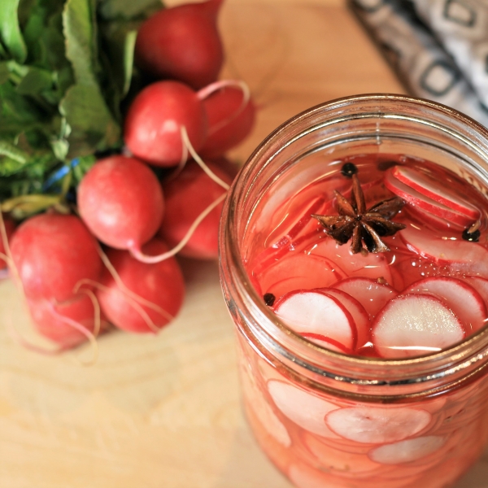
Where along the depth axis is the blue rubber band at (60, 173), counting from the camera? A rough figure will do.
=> about 32 centimeters
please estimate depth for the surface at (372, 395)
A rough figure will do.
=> about 23 centimeters
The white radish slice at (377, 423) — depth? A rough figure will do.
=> about 24 centimeters
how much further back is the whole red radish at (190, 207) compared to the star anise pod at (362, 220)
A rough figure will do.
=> about 6 centimeters
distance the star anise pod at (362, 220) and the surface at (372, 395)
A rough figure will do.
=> about 5 centimeters
